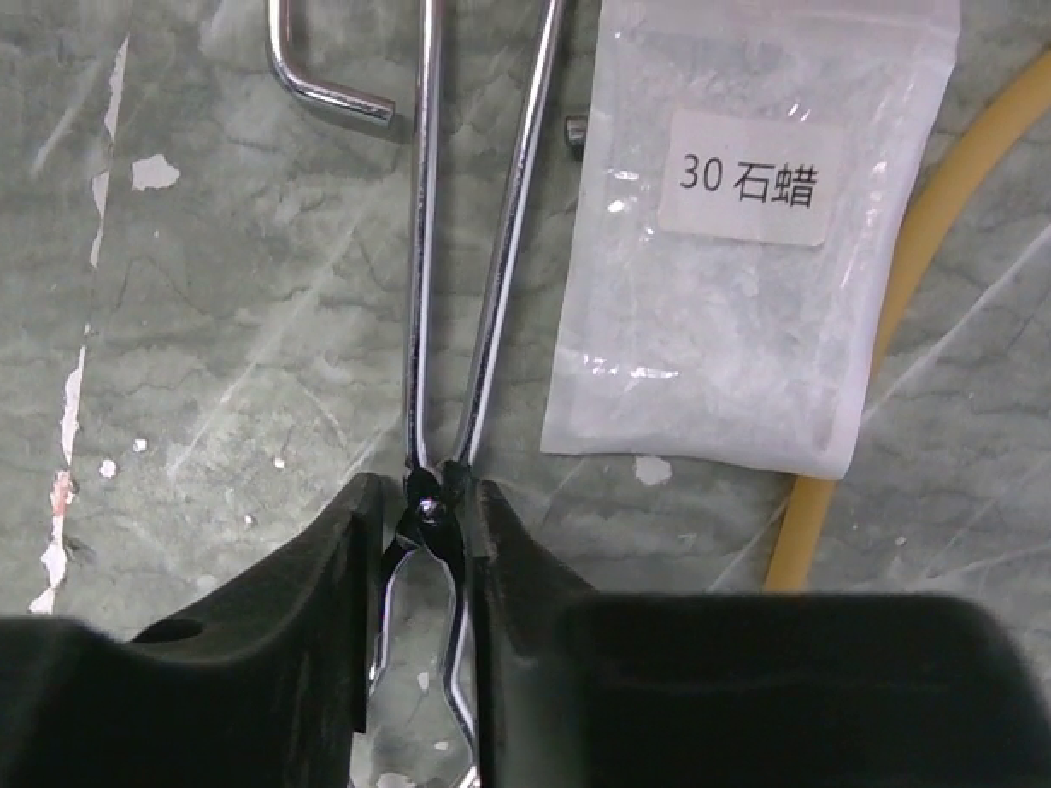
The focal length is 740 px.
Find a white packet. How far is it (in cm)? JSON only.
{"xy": [761, 115], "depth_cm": 12.4}
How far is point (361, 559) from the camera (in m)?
0.126
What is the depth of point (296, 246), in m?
0.141
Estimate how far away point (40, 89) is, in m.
0.134
